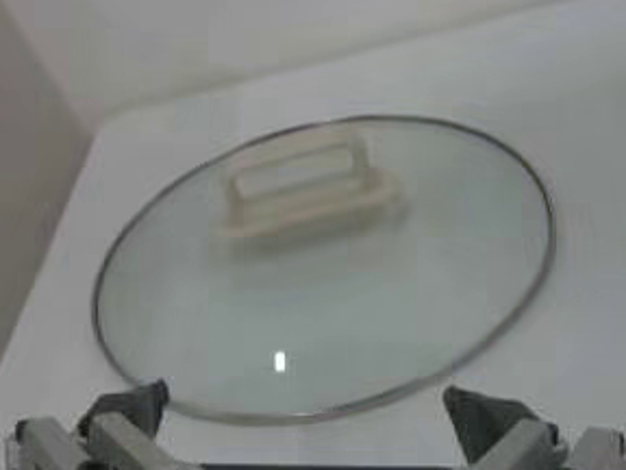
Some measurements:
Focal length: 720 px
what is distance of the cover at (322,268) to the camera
42.7 cm
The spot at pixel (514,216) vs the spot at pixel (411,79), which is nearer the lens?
the spot at pixel (514,216)
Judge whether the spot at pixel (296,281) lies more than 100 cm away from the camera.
no
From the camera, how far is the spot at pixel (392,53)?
62.6 cm
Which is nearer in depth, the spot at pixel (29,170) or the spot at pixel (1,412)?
the spot at pixel (1,412)
